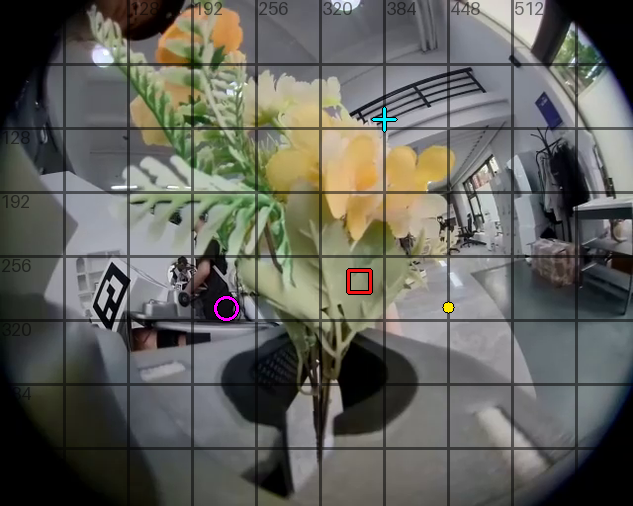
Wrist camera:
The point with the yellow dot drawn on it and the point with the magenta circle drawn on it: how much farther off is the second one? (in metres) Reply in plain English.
Just about 0.764 meters.
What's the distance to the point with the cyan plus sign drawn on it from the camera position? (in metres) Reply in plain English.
Approximately 2.217 meters.
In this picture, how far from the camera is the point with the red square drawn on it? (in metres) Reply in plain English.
The camera is 0.061 meters from the point with the red square drawn on it.
